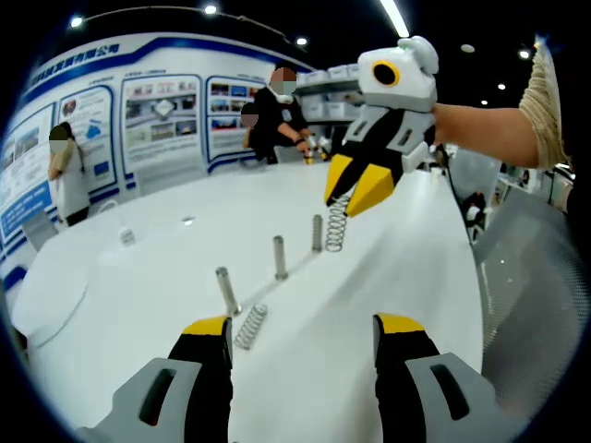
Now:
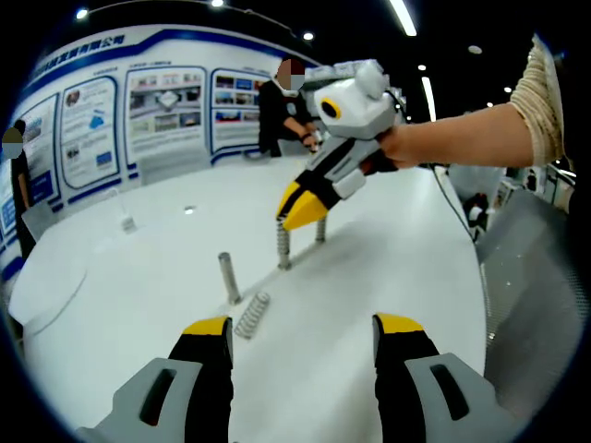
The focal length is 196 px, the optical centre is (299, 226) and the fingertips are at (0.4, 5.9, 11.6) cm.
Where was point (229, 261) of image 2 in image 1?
[226, 276]
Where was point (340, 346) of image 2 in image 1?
[339, 353]
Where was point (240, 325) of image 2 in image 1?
[239, 336]
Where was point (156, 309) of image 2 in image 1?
[157, 322]
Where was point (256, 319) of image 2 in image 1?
[254, 330]
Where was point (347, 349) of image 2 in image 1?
[347, 355]
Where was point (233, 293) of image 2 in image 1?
[231, 305]
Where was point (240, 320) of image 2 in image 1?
[239, 332]
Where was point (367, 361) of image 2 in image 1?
[367, 363]
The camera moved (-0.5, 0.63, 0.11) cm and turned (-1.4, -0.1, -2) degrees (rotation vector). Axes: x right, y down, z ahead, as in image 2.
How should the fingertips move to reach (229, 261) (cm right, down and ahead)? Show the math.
Match in image 1: (226, 276)
Lens distortion: small
Corrected for the turn = (226, 276) rotated by (1.4, 0.1, 2) degrees = (225, 268)
Disparity in y = 268 - 261 = 7 px, too small to triangulate
Depth ~ 16.6 cm
Right of the camera ~ -6.2 cm
Down from the camera ~ 3.2 cm
From the fingertips = (right, down, depth) - fingertips = (-6.2, 3.2, 16.6) - (0.4, 5.9, 11.6) = (-6.6, -2.7, 5.0) cm
Is that point where the fingertips would close? no
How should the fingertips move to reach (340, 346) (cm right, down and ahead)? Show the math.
Match in image 1: (339, 353)
Lens distortion: too large to triangulate
Depth ~ 14.3 cm
Right of the camera ~ 3.5 cm
Down from the camera ~ 10.3 cm
From the fingertips = (right, down, depth) - fingertips = (3.5, 10.3, 14.3) - (0.4, 5.9, 11.6) = (3.1, 4.4, 2.7) cm
Is that point where the fingertips would close? no
